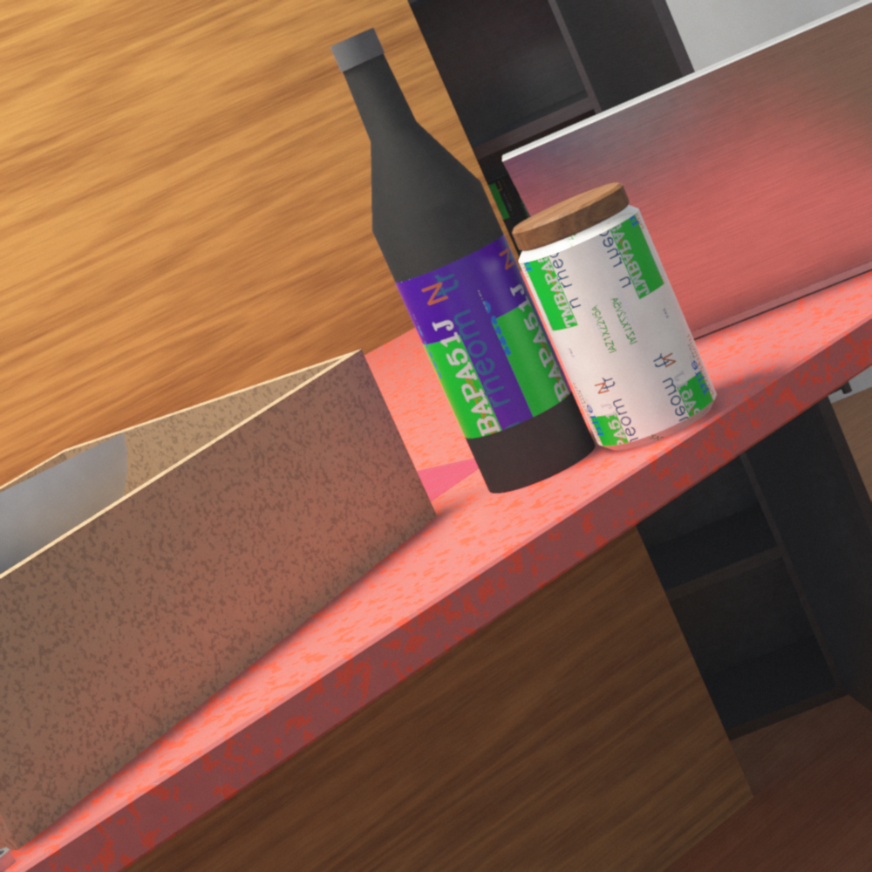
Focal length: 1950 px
Input: how far apart pixel x=134, y=740 and the jar at x=614, y=318
Answer in centimetres.
Output: 38.6 cm.
Input: Range to pixel x=183, y=693, in centimetres?
Output: 106.8 cm.
Input: Which is at less depth: the bottle at x=463, y=289 or pixel x=702, y=250?
Output: The bottle at x=463, y=289.
Input: Can you tell me which is farther away, the jar at x=614, y=318 or pixel x=17, y=726?
Output: The jar at x=614, y=318.
